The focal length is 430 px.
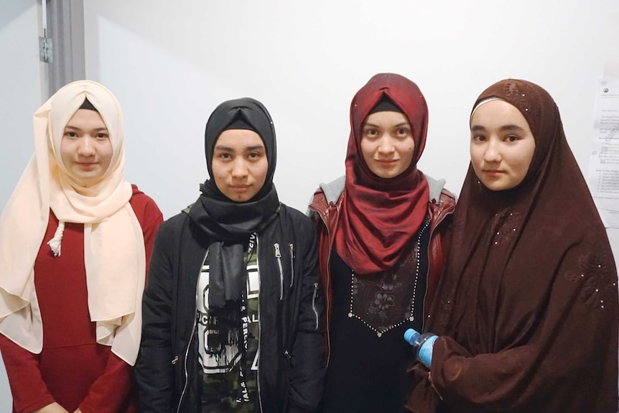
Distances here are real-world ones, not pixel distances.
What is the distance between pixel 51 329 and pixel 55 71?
1.10 meters

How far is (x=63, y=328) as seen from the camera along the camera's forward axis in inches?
46.4

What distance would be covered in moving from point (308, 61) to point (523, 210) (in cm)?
105

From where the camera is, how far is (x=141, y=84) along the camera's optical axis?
1.82 m

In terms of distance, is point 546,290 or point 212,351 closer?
point 546,290

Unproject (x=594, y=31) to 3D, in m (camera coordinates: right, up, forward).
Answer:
(1.06, 0.65, 1.59)

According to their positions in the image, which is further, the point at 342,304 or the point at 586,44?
the point at 586,44

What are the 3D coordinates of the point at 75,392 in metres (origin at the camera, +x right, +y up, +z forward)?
(-0.65, -0.52, 1.19)

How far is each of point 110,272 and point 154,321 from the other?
181mm

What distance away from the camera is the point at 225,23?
5.69 ft

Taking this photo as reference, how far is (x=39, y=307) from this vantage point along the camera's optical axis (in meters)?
1.18

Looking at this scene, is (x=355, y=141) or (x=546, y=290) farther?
(x=355, y=141)

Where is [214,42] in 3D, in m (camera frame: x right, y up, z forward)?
(-0.39, 0.67, 1.75)

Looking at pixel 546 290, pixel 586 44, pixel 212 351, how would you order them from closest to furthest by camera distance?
pixel 546 290, pixel 212 351, pixel 586 44

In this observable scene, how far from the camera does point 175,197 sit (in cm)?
187

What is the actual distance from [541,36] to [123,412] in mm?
1906

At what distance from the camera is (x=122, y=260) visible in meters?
1.21

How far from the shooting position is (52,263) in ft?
3.86

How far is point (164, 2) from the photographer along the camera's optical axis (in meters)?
1.76

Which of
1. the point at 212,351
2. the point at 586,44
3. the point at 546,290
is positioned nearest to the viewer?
the point at 546,290

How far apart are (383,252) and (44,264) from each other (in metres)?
0.93

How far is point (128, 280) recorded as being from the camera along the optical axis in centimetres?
122

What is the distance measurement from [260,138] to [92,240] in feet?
1.82
